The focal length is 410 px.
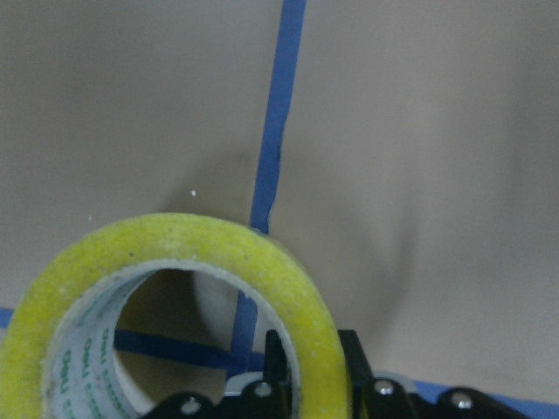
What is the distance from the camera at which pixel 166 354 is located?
0.624 feet

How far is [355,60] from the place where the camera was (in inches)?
6.94

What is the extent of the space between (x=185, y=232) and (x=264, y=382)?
0.051 metres

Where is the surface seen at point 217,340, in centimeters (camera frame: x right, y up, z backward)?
(-2.9, -6.0, -18.8)

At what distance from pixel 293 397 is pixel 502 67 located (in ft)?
0.514

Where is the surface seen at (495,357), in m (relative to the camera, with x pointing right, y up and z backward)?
(0.096, -0.065, -0.180)

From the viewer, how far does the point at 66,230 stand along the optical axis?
191 mm

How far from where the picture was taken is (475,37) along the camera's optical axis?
0.565ft

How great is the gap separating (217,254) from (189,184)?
0.218ft

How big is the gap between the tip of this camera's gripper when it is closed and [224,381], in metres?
0.052

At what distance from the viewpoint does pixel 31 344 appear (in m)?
0.125

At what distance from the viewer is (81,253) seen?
0.130 m

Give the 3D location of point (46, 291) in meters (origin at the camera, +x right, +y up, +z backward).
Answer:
(-0.074, -0.026, -0.128)

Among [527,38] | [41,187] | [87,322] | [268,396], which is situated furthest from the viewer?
[41,187]

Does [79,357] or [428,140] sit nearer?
[79,357]

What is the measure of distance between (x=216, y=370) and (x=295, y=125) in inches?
4.67

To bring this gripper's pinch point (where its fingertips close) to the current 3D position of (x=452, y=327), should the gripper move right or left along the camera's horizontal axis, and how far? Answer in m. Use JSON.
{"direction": "right", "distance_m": 0.064}

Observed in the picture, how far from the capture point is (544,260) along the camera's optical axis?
176 millimetres

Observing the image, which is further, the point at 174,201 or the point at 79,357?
the point at 174,201

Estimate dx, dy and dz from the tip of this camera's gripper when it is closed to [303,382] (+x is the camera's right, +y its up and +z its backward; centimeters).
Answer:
(-0.5, 0.4, 3.3)

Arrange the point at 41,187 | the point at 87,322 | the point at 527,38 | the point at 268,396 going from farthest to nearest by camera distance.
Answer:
the point at 41,187 → the point at 527,38 → the point at 87,322 → the point at 268,396

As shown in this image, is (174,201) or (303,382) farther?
(174,201)

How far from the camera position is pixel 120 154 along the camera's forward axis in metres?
0.187

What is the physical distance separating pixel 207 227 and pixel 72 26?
12.8 centimetres

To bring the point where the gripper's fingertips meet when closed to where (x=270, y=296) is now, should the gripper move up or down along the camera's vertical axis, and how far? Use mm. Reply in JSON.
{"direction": "up", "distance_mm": 31}

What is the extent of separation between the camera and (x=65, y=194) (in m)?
0.190

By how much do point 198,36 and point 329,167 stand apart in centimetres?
8.3
